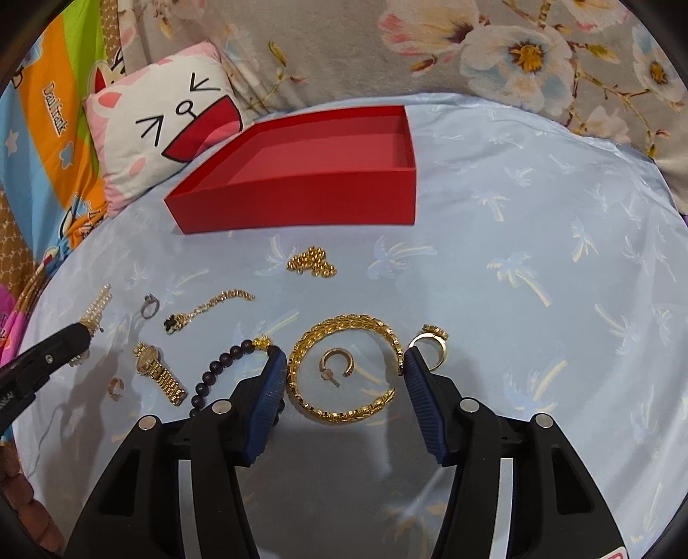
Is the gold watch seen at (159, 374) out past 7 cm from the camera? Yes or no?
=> Yes.
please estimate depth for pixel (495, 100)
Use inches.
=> 13.6 in.
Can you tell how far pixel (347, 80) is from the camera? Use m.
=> 0.411 m.
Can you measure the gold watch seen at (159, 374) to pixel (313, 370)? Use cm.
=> 10.7 cm.
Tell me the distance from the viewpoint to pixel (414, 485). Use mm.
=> 91 mm.
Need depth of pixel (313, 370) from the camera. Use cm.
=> 13.7 cm.
